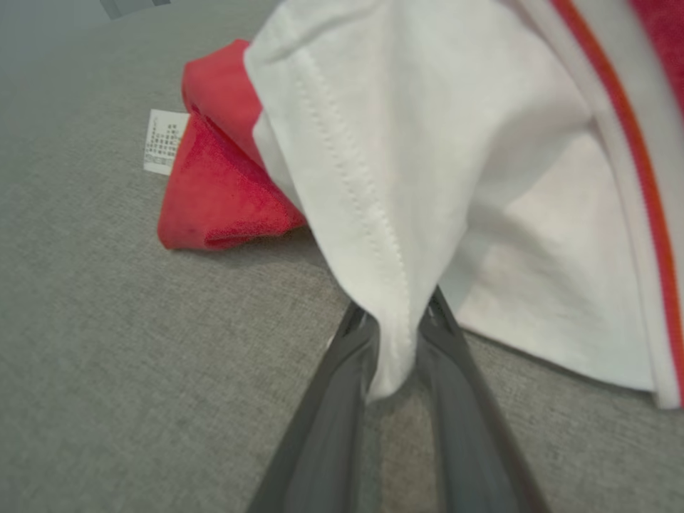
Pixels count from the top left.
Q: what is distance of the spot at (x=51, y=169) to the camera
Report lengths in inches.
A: approximately 8.9 in
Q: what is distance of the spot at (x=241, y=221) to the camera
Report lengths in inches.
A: approximately 5.1 in
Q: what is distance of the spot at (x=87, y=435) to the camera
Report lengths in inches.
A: approximately 4.8 in
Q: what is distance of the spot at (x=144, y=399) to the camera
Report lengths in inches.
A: approximately 4.8 in
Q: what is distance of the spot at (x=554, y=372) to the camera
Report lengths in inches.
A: approximately 3.7 in
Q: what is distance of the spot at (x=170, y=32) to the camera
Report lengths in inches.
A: approximately 14.0 in
